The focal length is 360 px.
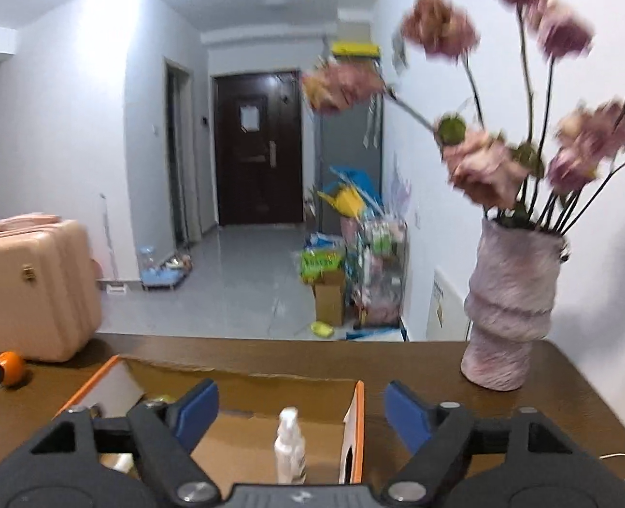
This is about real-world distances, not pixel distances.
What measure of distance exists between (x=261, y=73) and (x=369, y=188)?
271.8 centimetres

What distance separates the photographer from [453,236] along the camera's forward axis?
124.7 centimetres

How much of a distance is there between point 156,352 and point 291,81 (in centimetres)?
436.5

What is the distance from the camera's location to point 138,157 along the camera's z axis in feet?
8.58

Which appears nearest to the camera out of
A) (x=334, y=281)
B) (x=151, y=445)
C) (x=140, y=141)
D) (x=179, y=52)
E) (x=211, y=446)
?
(x=151, y=445)

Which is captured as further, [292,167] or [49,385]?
[292,167]

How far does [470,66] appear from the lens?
0.98m

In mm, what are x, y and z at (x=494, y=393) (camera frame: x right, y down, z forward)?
(263, 191, 438)

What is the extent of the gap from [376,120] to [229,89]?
7.973 feet

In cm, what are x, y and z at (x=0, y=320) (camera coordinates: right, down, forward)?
(-54.9, 9.4, 44.4)

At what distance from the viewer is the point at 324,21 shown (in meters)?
3.67

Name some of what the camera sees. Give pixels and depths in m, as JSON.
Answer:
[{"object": "rough-textured pink vase", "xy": [507, 310], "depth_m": 0.400}]

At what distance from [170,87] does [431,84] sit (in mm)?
2842

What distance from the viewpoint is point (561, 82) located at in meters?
0.51

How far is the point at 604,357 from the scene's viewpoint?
0.41 m

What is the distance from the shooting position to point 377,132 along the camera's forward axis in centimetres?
275.1

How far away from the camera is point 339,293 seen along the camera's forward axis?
207.5cm
